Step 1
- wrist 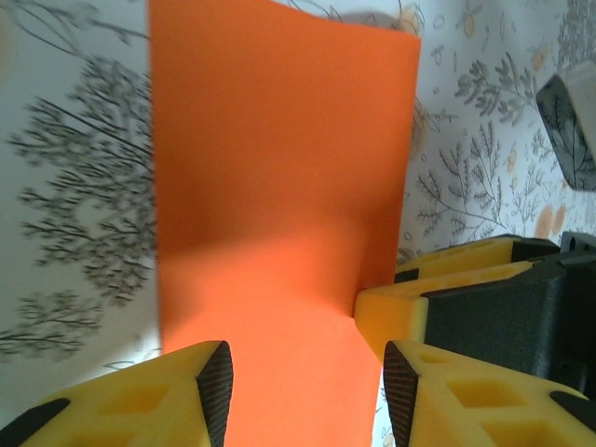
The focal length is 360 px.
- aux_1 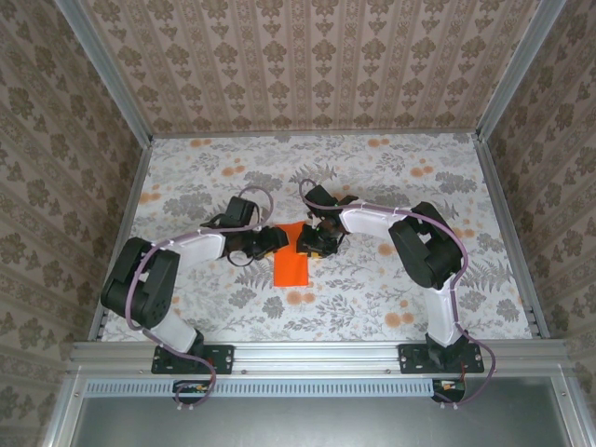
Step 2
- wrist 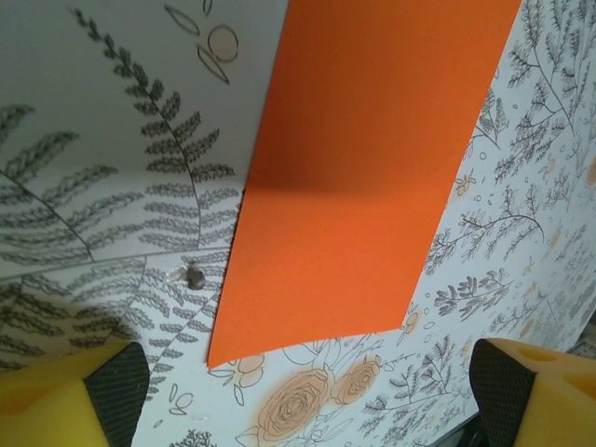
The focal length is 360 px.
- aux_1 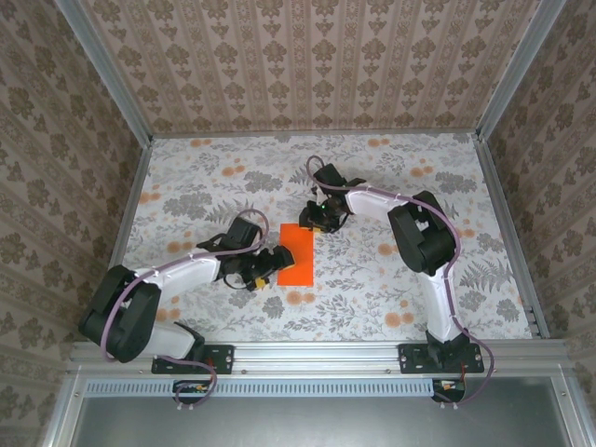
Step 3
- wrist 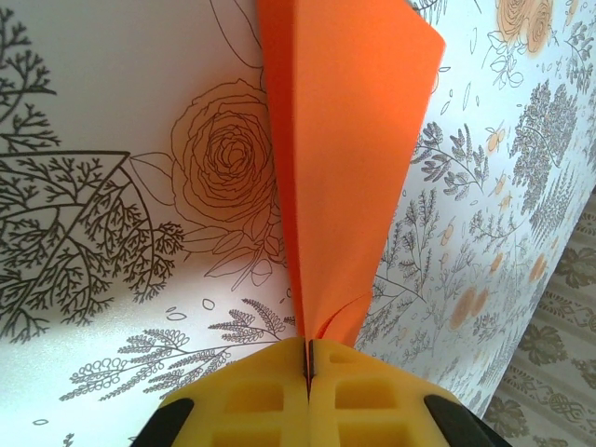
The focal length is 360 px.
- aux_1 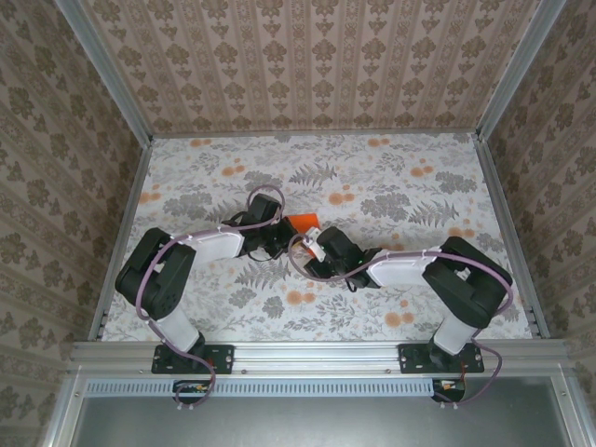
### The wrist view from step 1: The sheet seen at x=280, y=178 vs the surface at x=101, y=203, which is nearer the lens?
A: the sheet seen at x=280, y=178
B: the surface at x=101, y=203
B

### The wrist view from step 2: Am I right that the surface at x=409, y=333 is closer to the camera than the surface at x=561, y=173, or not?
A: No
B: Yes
B

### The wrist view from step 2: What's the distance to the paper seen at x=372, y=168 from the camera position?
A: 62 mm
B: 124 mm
B

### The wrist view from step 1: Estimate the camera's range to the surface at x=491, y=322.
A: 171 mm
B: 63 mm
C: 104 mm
C

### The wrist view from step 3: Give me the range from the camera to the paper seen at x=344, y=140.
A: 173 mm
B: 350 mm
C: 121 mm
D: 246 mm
C

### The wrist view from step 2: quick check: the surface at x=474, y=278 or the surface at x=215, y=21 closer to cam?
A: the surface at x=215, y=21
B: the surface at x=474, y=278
A

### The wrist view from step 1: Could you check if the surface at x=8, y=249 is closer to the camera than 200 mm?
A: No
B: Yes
B

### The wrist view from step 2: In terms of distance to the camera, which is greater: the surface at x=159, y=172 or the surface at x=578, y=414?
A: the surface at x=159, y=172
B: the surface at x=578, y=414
A

